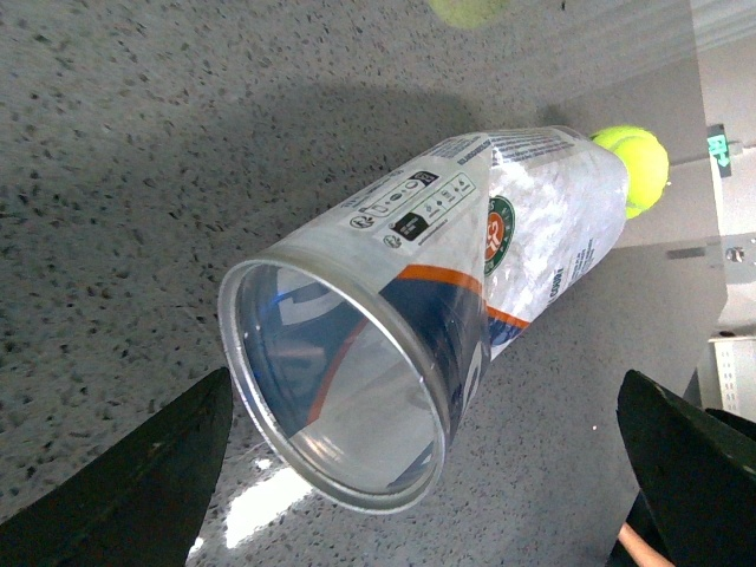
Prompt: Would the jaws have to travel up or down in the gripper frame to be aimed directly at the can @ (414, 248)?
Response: Up.

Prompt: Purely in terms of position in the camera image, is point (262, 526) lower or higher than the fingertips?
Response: Lower.

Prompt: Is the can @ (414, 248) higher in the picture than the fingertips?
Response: Yes.

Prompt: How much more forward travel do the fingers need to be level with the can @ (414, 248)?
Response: About 1.0in.

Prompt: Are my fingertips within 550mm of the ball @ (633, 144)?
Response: Yes.

